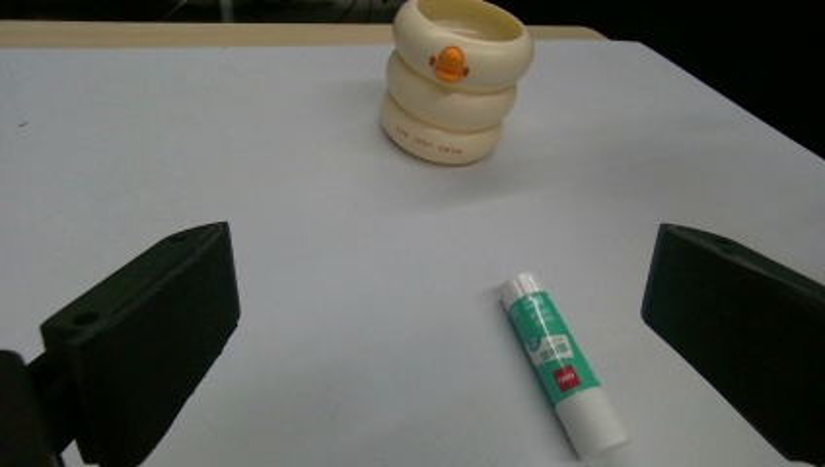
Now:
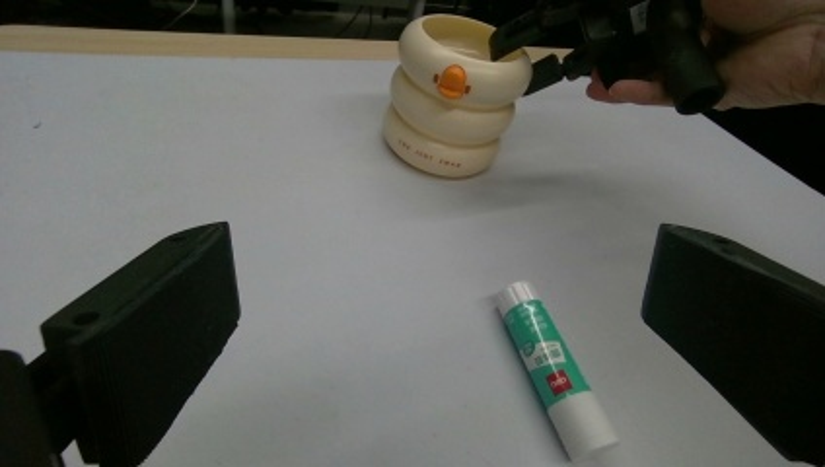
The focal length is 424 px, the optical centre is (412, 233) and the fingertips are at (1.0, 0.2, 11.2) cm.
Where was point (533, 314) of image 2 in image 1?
[539, 307]
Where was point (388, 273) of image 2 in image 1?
[387, 267]
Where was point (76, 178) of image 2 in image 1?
[64, 177]
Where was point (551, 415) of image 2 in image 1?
[559, 412]
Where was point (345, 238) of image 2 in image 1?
[343, 231]
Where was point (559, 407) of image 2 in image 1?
[567, 404]
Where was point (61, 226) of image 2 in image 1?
[49, 227]
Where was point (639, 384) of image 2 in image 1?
[650, 376]
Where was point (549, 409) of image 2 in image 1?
[557, 406]
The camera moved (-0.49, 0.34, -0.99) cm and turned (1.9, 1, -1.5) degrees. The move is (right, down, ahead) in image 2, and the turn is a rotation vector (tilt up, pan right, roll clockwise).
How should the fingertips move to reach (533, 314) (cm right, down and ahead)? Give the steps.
Match in image 1: (539, 307)
Lens distortion: small
Without the rotation = (539, 307) rotated by (-1.9, -1, 1.5) degrees = (530, 324)
Shift in y = 324 − 314 = 10 px
Pixels from centre = 324 − 233 = 91 px
Depth = (focal length × move down − pixels from centre × move ahead) / shift = (424 × 0.34 − 91 × (-0.99)) / 10 = (144.16 − (-90.09)) / 10 = 234.25 / 10 = 23.4 cm
Right of the camera = (x − centre x) × depth / focal length = (533 − 412) × 23.4 / 424 = 6.7 cm
Down from the camera = (y − centre y) × depth / focal length = (314 − 233) × 23.4 / 424 = 4.5 cm
From the fingertips = (right, down, depth) − fingertips = (6.7, 4.5, 23.4) − (1.0, 0.2, 11.2) = (5.7, 4.3, 12.2) cm
Between the fingers? no
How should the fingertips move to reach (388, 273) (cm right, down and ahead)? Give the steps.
Match in image 1: (387, 267)
Lens distortion: small, but there's too little parallax to triangulate reliably
Depth by eye ≈ 26.8 cm
Right of the camera = (x − centre x) × depth / focal length = (388 − 412) × 26.8 / 424 = -1.5 cm
Down from the camera = (y − centre y) × depth / focal length = (273 − 233) × 26.8 / 424 = 2.5 cm
From the fingertips = (right, down, depth) − fingertips = (-1.5, 2.5, 26.8) − (1.0, 0.2, 11.2) = (-2.5, 2.3, 15.6) cm
Between the fingers? no
